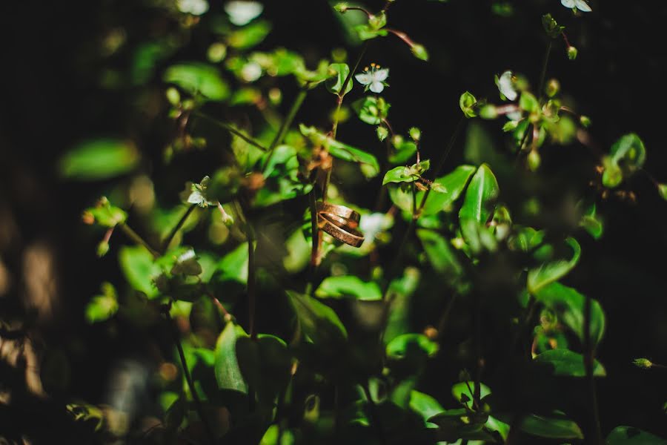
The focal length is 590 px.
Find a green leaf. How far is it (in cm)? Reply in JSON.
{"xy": [478, 205], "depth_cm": 23.2}
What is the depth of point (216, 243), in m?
0.310
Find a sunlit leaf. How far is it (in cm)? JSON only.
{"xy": [99, 159], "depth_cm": 31.6}
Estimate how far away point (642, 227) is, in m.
0.288
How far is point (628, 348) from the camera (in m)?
0.284
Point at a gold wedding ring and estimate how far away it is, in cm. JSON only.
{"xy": [340, 230], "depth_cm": 22.6}
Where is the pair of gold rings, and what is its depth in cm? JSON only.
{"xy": [340, 223], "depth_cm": 22.8}
